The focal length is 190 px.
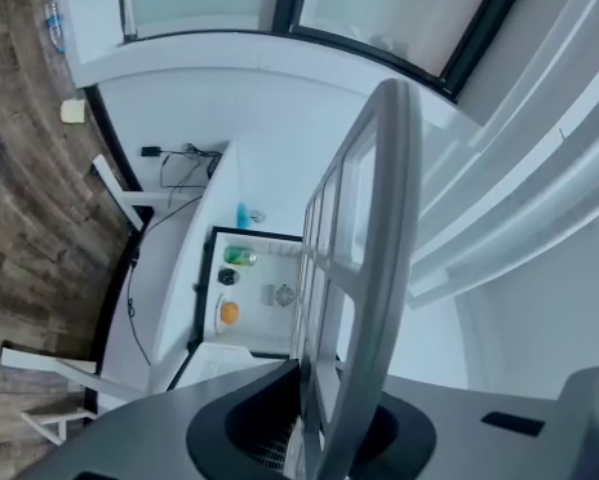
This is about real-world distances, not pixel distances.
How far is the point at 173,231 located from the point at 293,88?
3.380ft

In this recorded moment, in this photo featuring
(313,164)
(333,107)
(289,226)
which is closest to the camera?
(333,107)

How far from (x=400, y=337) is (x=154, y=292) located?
1504 mm

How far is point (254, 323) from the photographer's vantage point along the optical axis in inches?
29.23

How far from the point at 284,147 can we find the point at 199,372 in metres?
0.881

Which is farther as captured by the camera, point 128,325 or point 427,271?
point 427,271

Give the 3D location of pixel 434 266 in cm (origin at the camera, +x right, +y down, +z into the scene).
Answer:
(87.9, 15.5, 110.4)

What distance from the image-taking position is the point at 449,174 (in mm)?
842

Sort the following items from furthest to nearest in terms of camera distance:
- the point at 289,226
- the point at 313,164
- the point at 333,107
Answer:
the point at 289,226
the point at 313,164
the point at 333,107

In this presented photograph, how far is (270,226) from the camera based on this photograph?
1261mm

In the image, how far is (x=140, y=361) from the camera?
2.362 ft

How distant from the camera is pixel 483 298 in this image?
4.434ft

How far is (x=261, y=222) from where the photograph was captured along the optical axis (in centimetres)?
122.9

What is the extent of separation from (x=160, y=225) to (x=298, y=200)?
2.993 feet

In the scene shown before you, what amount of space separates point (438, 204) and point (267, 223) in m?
1.061

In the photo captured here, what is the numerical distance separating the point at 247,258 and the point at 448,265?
1156mm

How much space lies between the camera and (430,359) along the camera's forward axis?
3.289ft

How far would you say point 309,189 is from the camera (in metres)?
1.026

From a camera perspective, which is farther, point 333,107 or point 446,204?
point 446,204

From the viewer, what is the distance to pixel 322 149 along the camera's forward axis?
834mm

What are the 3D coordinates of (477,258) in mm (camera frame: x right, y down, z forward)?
(959, 76, 827)

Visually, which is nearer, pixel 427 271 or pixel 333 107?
pixel 333 107

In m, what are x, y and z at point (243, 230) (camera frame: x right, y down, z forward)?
(-0.189, -0.034, 0.647)
